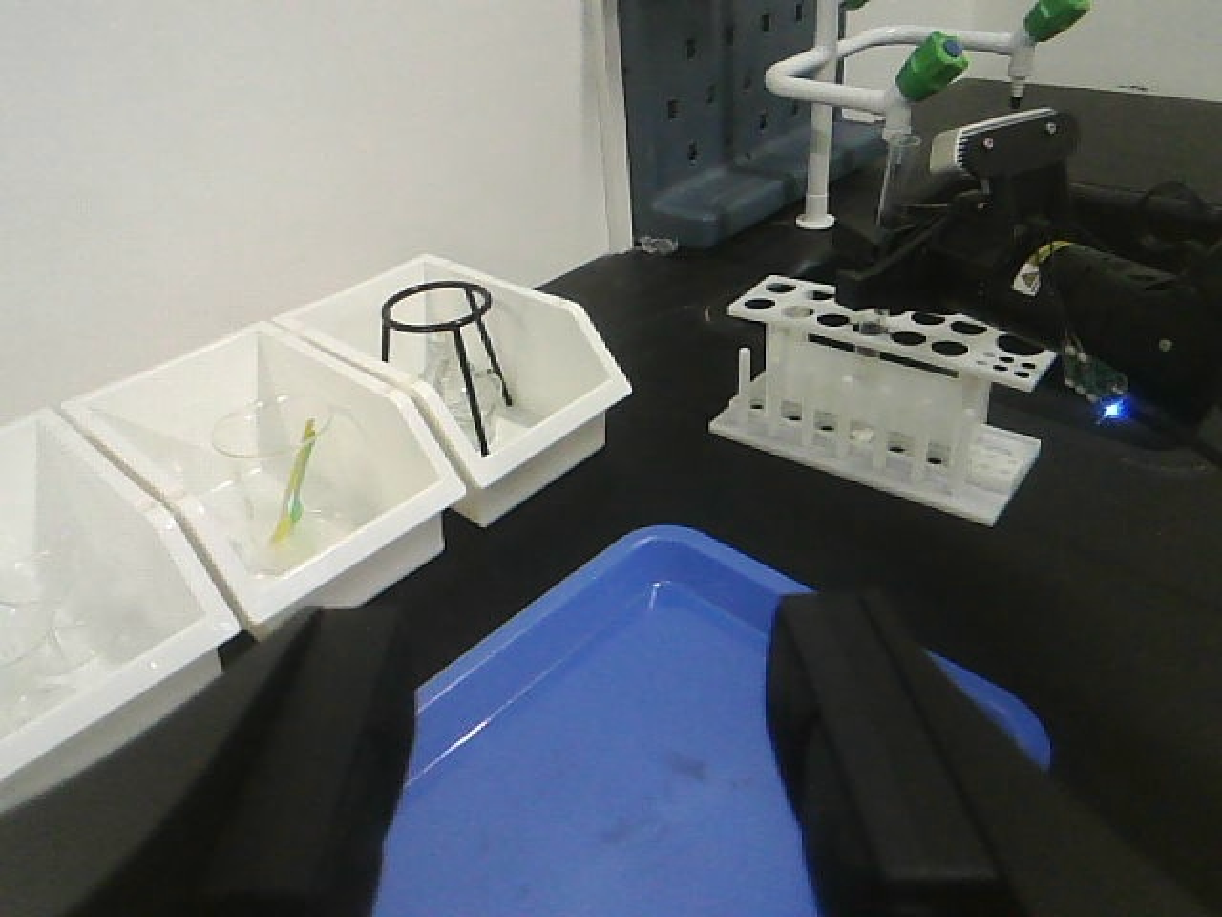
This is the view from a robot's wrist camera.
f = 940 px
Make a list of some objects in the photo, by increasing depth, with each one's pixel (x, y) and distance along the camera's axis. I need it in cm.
- blue plastic tray: [606, 749]; 50.5 cm
- white plastic bin: [109, 618]; 58.5 cm
- clear glass beaker: [285, 511]; 63.4 cm
- white plastic bin: [377, 488]; 65.0 cm
- white test tube rack: [902, 409]; 65.5 cm
- clear glass beaker: [442, 371]; 67.4 cm
- white plastic bin: [562, 377]; 74.0 cm
- blue-gray pegboard: [715, 153]; 112.0 cm

